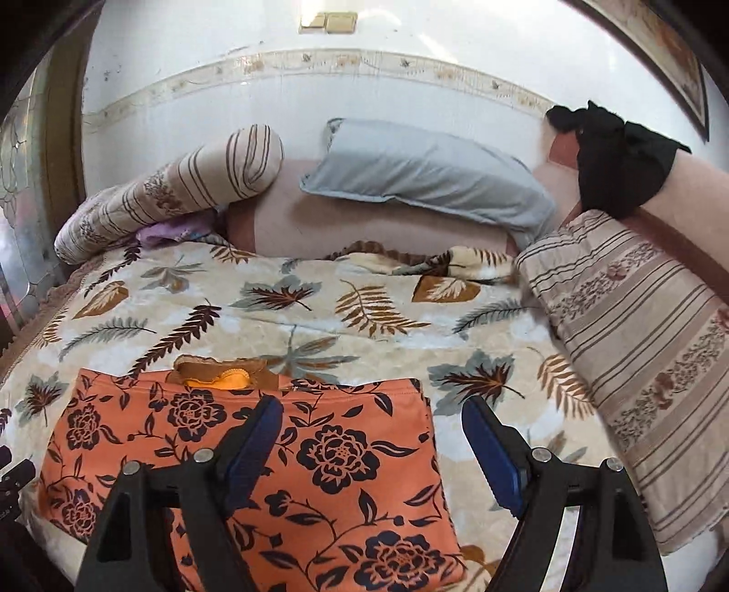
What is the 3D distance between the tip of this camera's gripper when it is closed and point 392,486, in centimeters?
15.7

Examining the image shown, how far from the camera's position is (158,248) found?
21.06 inches

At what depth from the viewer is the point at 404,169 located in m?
0.494

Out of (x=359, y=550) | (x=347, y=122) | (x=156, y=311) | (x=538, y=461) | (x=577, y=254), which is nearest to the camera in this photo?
(x=538, y=461)

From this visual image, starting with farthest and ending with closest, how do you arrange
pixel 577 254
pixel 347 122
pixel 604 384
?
pixel 347 122, pixel 577 254, pixel 604 384

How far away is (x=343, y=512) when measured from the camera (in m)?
0.202

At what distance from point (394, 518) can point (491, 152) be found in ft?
2.651

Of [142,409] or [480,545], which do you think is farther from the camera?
[142,409]

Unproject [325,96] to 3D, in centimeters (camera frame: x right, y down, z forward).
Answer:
(-13.5, -68.2, 64.2)

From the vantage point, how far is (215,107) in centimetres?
61.6

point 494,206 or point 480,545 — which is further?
point 494,206

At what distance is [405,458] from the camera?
256 mm

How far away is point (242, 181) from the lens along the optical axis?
0.457 m

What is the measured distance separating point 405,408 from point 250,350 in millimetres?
238

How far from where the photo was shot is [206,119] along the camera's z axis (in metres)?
0.638

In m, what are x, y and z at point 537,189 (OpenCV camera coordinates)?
(0.402, -0.314, 0.526)

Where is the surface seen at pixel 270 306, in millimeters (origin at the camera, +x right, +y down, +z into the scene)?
(-174, -25, 472)

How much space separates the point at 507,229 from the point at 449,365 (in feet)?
1.413

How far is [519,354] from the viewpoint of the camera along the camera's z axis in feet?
1.403

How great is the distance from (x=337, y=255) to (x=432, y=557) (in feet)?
1.922

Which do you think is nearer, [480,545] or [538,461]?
[538,461]

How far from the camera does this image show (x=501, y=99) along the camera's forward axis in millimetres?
626

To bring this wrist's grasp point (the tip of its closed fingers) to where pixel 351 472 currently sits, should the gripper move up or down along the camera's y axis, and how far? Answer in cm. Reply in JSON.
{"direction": "down", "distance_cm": 10.6}

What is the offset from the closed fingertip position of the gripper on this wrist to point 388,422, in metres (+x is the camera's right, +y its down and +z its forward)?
(0.019, 0.073, 0.158)

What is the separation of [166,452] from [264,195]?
22.52 inches

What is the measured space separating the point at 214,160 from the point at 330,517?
57.8 cm

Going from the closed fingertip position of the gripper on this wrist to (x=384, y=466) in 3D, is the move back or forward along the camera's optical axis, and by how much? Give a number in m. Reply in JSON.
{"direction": "forward", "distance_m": 0.117}
